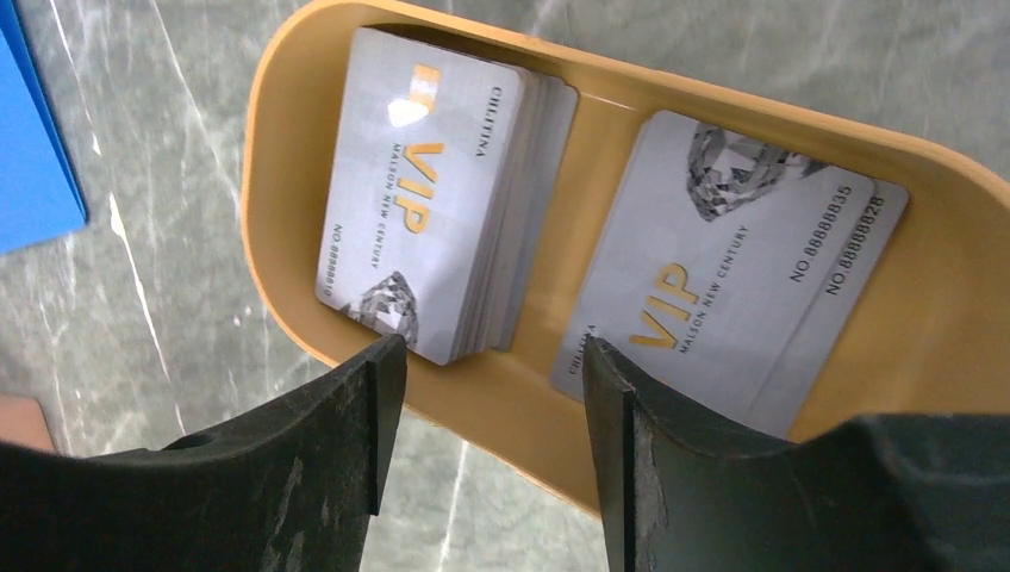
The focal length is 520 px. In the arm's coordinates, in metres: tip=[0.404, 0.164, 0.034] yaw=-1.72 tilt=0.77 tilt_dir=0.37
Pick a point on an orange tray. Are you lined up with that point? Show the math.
Orange tray: at (920, 356)
Going straight down, the gripper lands at: (527, 327)
Error right in the picture ~ 0.104 m
Error up in the picture ~ 0.007 m (as if seen from straight overhead; perspective puts the point's pixel below the landing spot)
Picture right, in the arm's axes = (cos(yaw), sin(yaw)) = (cos(-1.72), sin(-1.72)) = (-0.149, -0.989)
Picture up, in the arm's axes = (-sin(yaw), cos(yaw)) = (0.989, -0.149)
Move = error right * picture right + error up * picture up = 0.104 * (-0.149, -0.989) + 0.007 * (0.989, -0.149) = (-0.009, -0.104) m
Target = tip + move = (0.404, 0.164) + (-0.009, -0.104) = (0.395, 0.060) m
Length of the move = sqrt((-0.009)**2 + (-0.104)**2) = 0.104 m
Lined up (within 0.02 m)? 0.104 >= 0.02, so no
